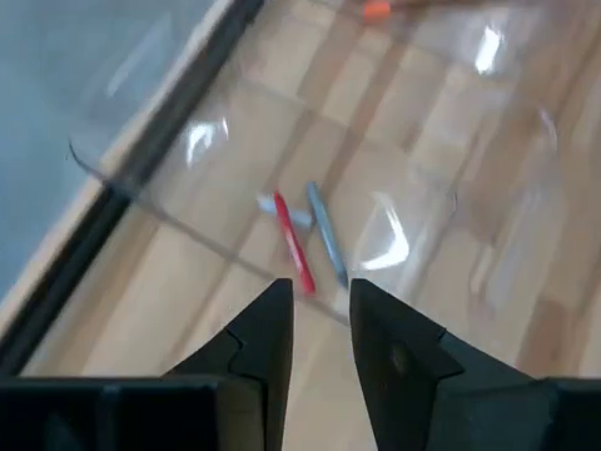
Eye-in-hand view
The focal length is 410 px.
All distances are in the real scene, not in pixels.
[INFO] point [147, 258] to point [591, 88] dist: 41 centimeters.
[INFO] dist point [347, 372] to point [403, 54]: 28 centimeters.
[INFO] greater camera distance (point [591, 88], point [147, 258]): Point [591, 88].
[INFO] farther of point [347, 372] and point [437, 366]: Point [347, 372].
[INFO] true distance point [222, 316] to point [374, 51]: 27 centimeters.
[INFO] point [403, 54] distance from lens: 37 centimeters.
[INFO] point [374, 51] camera distance: 37 centimeters.
[INFO] depth to point [222, 316]: 30 centimeters.
